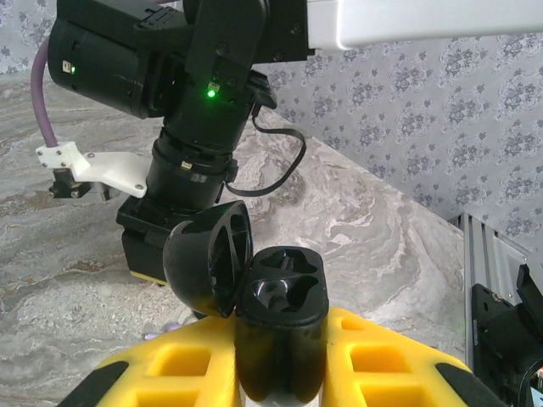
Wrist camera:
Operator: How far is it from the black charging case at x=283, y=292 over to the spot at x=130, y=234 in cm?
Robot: 21.5 cm.
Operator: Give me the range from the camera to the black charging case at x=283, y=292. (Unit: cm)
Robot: 7.9 cm.
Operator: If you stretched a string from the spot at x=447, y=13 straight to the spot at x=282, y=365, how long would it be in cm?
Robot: 19.5 cm.
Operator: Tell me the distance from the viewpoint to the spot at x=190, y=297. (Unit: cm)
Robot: 7.0 cm.
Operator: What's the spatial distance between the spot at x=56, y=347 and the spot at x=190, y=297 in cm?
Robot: 26.0 cm.
